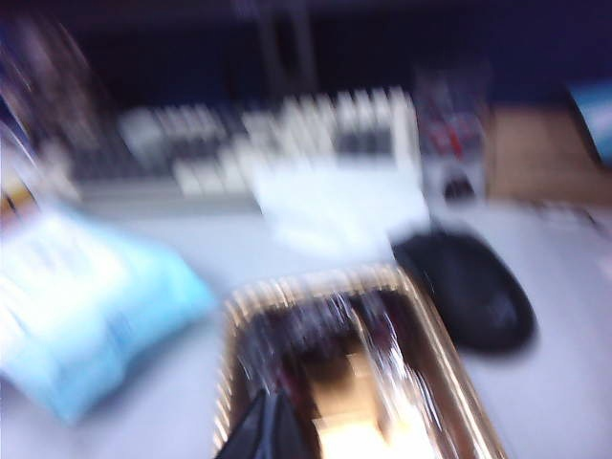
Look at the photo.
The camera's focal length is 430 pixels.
[request] Verify: the black mouse at <469, 287> has smaller depth from the camera than point <281, 108>.
[reply] yep
[request] I want to know how far the gold-rimmed tray at <354, 372> is from the camera. Reply in plain English.
[reply] About 26.8 cm.
[request] How far off is point <80, 382> from whoever took this picture? Reply in plain English.
[reply] Estimated at 26.5 cm.
[request] Please give distance of the gold-rimmed tray at <354, 372> from the black mouse at <469, 287>. Reply in plain English.
[reply] Just about 8.9 cm.
